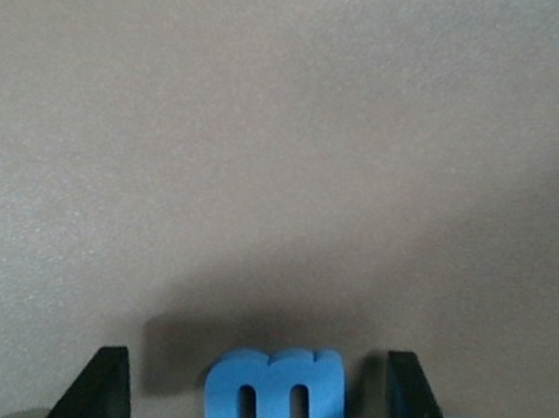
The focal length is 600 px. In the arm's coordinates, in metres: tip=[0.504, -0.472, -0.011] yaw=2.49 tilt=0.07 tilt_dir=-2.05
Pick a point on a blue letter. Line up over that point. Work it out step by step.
Blue letter: pixel (276, 397)
Where the gripper would land: (257, 391)
Gap right in the image ≈ 0.006 m
Gap up in the image ≈ 0.004 m
Image right, in the arm's axes = (cos(yaw), sin(yaw)) = (cos(2.49), sin(2.49)) = (-0.795, 0.606)
Image up, in the arm's axes = (-sin(yaw), cos(yaw)) = (-0.606, -0.795)
Move = gap right × image right + gap up × image up = 0.006 × (-0.795, 0.606) + 0.004 × (-0.606, -0.795) = (-0.007, 0.000) m
Goal = tip + move = (0.504, -0.472) + (-0.007, 0.000) = (0.497, -0.472) m
Distance to move = √((-0.007)² + 0.000²) = 0.007 m
Lined up already (within 0.02 m)? 0.007 < 0.02, so yes
